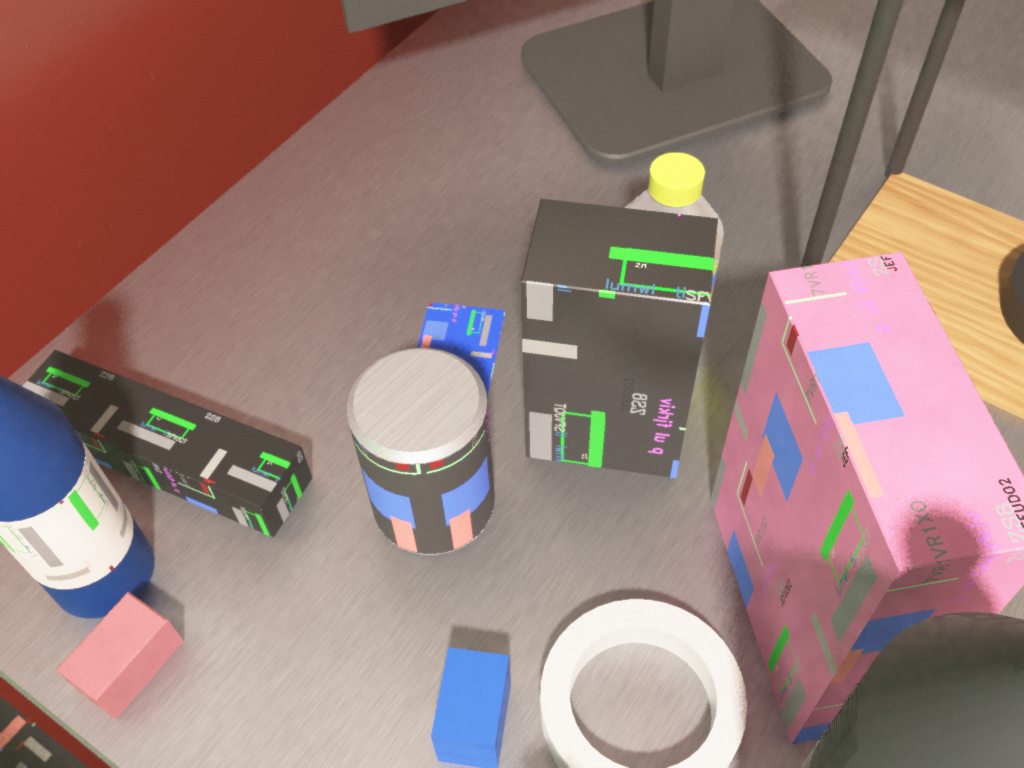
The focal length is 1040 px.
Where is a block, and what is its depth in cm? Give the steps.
Position in the image: (121, 655)
Opposite edges: (93, 629), (150, 679)
Apparent size = sqrt((150 - 93)^2 + (679 - 629)^2) = 76 px
Real size ≈ 4.1 cm
Distance = focal length * real size / apparent size = 1040 * 4.1 / 76 = 56.1 cm
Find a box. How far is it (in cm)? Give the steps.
Position in the image: (177, 443)
Opposite edges: (26, 381), (299, 497)
Apparent size = sqrt((299 - 26)^2 + (497 - 381)^2) = 297 px
Real size ≈ 18.9 cm
Distance = focal length * real size / apparent size = 1040 * 18.9 / 297 = 66.2 cm
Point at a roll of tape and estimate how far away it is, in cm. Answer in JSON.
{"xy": [654, 631], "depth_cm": 56.3}
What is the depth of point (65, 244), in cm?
85.5
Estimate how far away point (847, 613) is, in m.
0.435
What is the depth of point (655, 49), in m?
0.825
